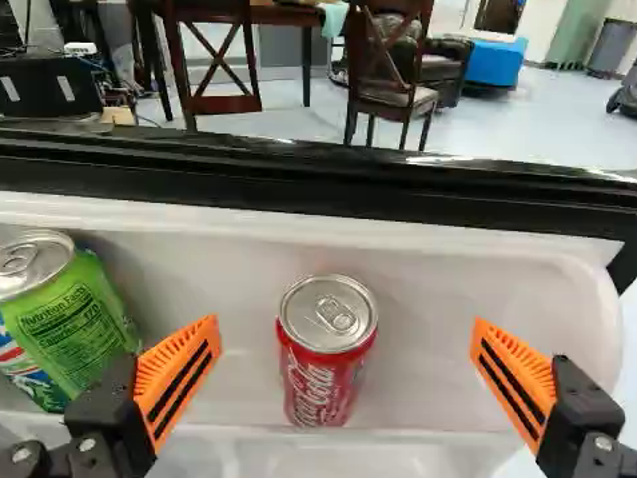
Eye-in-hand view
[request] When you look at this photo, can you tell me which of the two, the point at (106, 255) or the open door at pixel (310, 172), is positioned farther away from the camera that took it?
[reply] The point at (106, 255)
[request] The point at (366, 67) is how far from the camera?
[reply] 1.673 metres
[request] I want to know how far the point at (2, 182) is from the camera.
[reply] 0.175 metres
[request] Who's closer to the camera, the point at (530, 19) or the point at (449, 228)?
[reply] The point at (449, 228)
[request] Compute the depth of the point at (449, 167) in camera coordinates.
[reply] 0.155 metres
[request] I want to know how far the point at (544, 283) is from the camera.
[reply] 0.179 metres
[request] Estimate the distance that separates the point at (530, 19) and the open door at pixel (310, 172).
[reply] 6.449 metres
